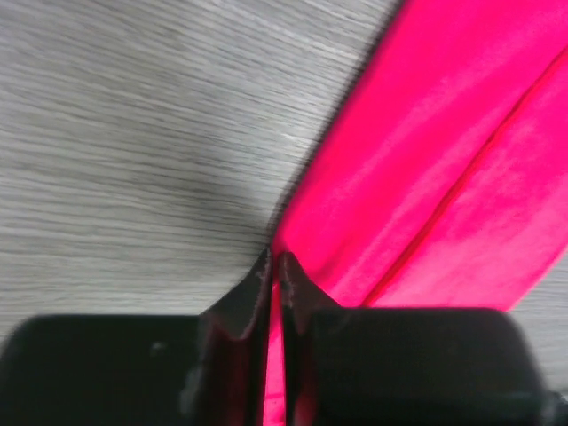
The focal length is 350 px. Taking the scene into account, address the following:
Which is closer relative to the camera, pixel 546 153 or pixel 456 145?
pixel 456 145

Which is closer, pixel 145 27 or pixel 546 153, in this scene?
pixel 145 27

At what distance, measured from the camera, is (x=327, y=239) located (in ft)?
0.500

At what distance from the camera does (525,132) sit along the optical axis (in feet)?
0.524

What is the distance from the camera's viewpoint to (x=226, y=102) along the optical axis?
4.58 inches

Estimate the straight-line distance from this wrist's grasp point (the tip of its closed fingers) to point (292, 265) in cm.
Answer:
2.6

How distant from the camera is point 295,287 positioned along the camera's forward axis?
101 millimetres

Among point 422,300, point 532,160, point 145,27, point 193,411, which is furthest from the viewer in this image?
point 422,300

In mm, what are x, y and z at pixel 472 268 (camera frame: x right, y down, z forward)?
(107, 31, 197)

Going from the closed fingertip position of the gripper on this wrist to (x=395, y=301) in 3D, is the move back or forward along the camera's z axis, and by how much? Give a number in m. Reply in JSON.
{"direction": "forward", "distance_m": 0.037}

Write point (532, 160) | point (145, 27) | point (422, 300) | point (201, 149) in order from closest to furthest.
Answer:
point (145, 27), point (201, 149), point (532, 160), point (422, 300)

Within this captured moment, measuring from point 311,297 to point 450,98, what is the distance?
3.97 inches

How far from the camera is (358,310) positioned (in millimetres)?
35

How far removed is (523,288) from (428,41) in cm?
18.6

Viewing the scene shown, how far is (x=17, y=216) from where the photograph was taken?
110mm

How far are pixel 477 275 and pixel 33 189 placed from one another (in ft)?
0.715

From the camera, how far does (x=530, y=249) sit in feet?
0.682

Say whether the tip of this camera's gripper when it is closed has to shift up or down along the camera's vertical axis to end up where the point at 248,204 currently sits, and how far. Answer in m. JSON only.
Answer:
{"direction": "up", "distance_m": 0.022}

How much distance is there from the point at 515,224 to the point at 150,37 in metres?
0.198

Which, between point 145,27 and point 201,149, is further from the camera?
point 201,149

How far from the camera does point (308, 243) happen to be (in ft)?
0.492

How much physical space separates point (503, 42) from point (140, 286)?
6.71 inches

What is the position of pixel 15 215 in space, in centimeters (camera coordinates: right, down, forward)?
(-8.6, 0.0, 11.0)

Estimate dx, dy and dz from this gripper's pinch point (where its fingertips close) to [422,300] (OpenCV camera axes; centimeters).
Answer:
(8.1, 3.0, 4.7)

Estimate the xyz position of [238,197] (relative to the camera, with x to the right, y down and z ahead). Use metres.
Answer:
(-0.018, -0.007, 0.134)

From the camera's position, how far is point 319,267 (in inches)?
6.22

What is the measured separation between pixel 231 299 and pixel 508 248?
0.180m
